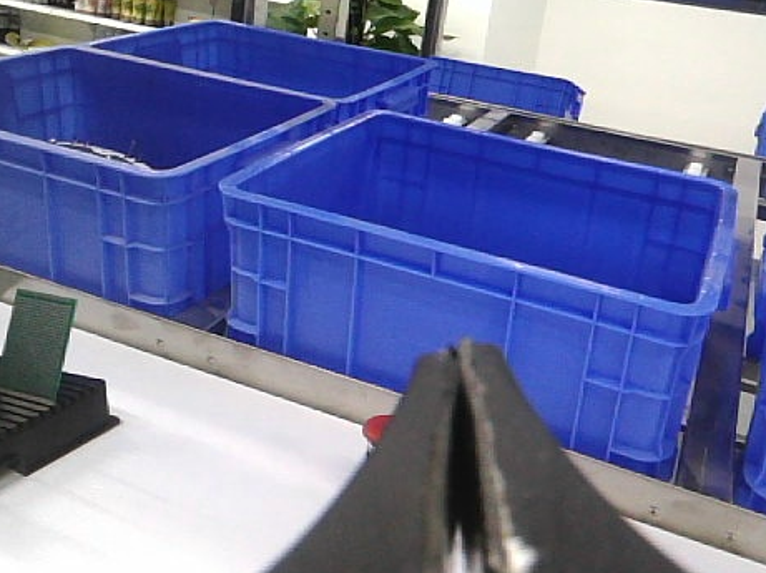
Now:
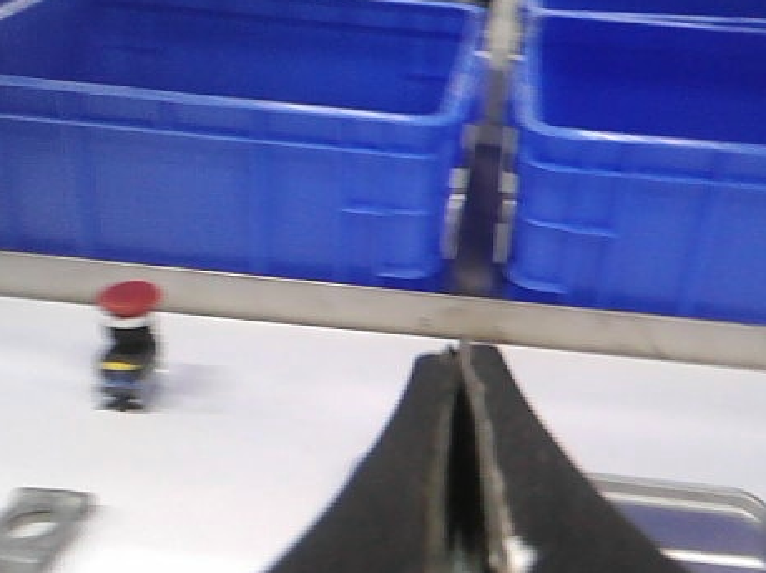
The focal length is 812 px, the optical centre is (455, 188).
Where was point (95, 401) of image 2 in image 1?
hidden
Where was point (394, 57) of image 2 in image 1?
[640, 222]
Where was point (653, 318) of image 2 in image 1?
out of view
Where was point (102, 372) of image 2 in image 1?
hidden
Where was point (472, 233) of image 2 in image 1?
[707, 421]
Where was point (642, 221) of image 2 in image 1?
out of view
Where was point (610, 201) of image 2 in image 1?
out of view
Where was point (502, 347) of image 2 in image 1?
[731, 557]
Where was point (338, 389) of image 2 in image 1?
hidden
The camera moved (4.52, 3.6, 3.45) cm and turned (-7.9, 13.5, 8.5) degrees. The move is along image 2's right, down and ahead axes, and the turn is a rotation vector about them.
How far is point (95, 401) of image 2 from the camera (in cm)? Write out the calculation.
Same point in image 1: hidden, so can't triangulate
Depth ≈ 51.3 cm
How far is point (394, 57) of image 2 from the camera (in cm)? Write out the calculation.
Same point in image 1: (640, 222)
Lens distortion: small
Without the rotation = (640, 222) rotated by (7.9, -13.5, -8.5) degrees = (441, 97)
Parallax in x = 441 - 394 = 47 px
Pixels from centre = 441 - 455 = -14 px
Depth = (focal length * move right - pixels from centre * move ahead) / parallax = (812 * 4.52 - (-14) * 3.45) / 47 = (3670.24 - (-48.3)) / 47 = 3718.54 / 47 = 79.1 cm
